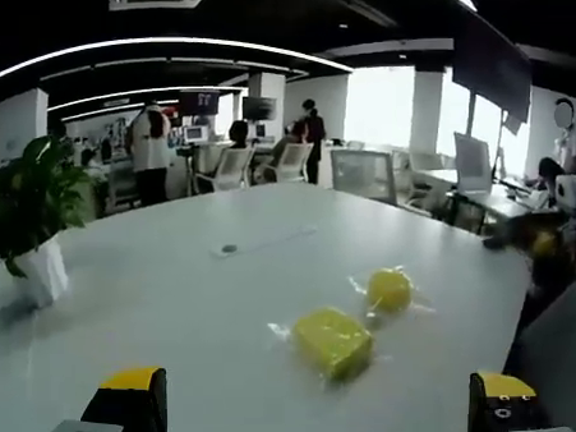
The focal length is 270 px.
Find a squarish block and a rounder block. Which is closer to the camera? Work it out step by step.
Squarish block: pixel (332, 339), depth: about 32.3 cm
Rounder block: pixel (390, 289), depth: about 43.8 cm
Compare the depths: 32.3 < 43.8
Answer: squarish block
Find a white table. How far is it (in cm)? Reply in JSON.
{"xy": [152, 297], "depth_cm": 42.0}
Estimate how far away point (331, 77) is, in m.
5.28
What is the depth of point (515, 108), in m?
0.82
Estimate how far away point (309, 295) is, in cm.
47.4
